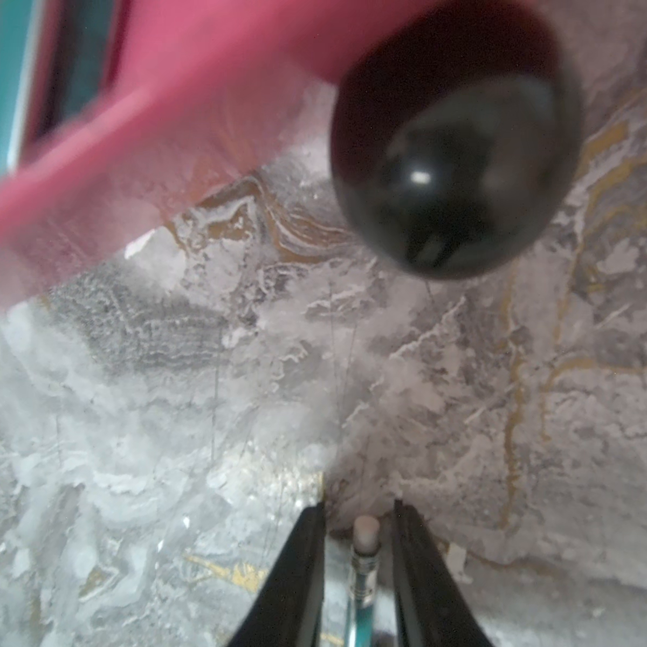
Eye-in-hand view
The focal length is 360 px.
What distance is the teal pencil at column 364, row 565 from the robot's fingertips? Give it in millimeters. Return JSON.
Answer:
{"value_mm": 14}
